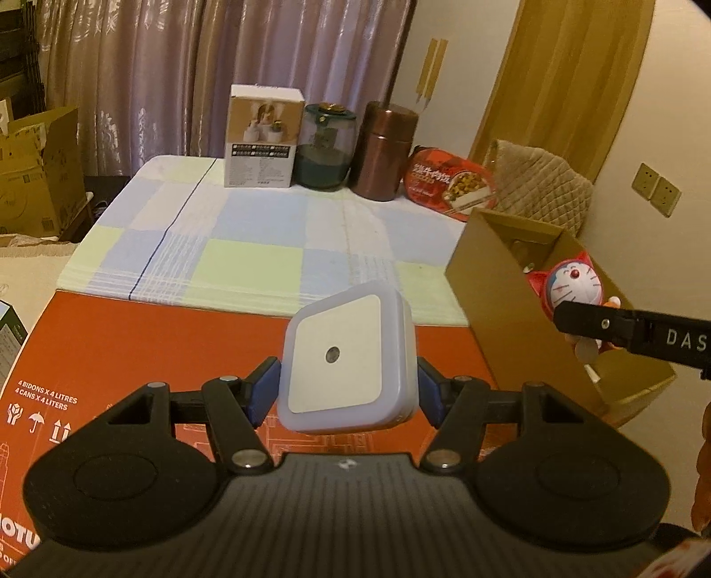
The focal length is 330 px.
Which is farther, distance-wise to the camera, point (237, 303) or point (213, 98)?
point (213, 98)

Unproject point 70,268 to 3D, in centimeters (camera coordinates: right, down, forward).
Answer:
(-39.7, -2.2, 35.4)

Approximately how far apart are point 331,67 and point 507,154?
92.6 cm

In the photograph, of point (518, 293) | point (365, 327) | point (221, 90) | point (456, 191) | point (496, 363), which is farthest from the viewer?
point (221, 90)

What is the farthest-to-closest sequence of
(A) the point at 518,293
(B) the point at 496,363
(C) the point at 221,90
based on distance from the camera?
(C) the point at 221,90, (B) the point at 496,363, (A) the point at 518,293

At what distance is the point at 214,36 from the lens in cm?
99.7

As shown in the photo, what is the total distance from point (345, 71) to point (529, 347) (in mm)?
1365

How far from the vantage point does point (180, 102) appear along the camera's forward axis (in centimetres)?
120.4

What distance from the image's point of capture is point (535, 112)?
0.674 metres

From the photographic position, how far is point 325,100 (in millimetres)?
1320

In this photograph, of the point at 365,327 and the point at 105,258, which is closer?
the point at 365,327

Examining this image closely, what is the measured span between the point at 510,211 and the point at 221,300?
0.736m

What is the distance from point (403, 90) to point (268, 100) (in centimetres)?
89.8

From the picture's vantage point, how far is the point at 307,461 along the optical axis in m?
0.060

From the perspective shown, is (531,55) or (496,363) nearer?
(496,363)

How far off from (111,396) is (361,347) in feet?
0.950

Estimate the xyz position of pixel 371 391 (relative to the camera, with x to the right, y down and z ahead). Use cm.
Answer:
(0.8, 3.9, 11.6)

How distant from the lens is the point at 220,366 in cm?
32.5

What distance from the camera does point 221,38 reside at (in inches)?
40.49

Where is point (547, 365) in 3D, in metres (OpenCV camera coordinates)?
(0.208, 0.085, 0.295)

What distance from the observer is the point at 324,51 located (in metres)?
1.168

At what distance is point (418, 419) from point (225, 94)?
1.456 meters

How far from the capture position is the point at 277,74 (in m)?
1.226
